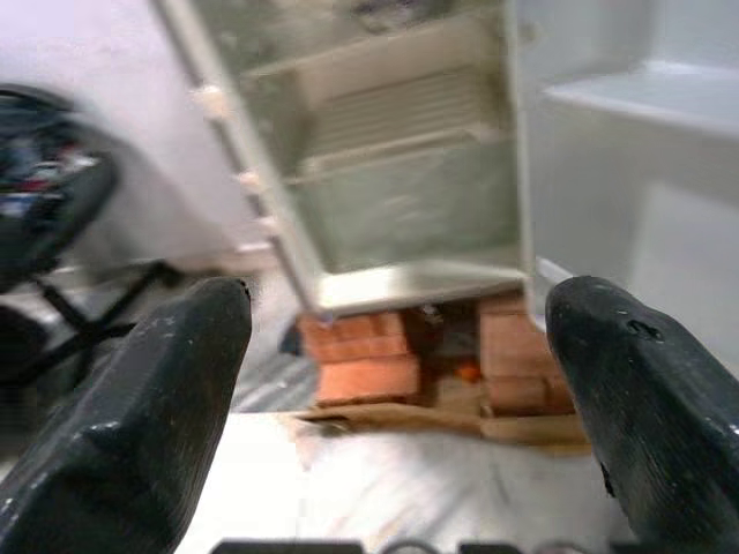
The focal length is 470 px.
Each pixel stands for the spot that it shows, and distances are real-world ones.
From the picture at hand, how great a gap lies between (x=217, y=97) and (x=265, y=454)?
2.197 feet

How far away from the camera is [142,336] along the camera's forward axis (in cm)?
7.1

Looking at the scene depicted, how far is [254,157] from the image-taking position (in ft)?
2.18

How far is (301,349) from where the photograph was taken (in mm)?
1106

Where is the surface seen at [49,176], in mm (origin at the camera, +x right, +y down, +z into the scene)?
(-672, -210, 955)

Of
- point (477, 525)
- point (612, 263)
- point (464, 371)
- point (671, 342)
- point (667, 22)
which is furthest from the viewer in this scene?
point (464, 371)

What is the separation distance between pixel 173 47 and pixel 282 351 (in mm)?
721

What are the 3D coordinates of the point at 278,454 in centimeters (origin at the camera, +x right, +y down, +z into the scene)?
(-18.9, 34.9, 91.8)

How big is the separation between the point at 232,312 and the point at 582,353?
0.217 feet

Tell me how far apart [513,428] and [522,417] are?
26 millimetres

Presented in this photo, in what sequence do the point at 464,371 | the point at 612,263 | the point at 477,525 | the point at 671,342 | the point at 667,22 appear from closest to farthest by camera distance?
the point at 671,342
the point at 667,22
the point at 612,263
the point at 477,525
the point at 464,371

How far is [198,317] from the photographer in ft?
0.25

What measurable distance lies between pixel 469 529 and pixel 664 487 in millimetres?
789

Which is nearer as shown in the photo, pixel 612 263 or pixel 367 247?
pixel 612 263

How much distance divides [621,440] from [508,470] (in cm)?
81.4

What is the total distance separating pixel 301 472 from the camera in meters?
0.88

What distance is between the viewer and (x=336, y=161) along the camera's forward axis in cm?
76.7

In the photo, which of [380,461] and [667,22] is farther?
[380,461]

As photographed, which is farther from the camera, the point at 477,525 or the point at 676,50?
the point at 477,525

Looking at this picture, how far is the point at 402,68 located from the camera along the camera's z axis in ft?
2.90

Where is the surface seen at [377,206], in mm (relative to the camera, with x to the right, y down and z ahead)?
(4, -124, 813)

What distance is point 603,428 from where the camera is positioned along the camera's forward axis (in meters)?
0.08

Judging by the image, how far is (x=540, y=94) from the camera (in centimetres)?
44.7
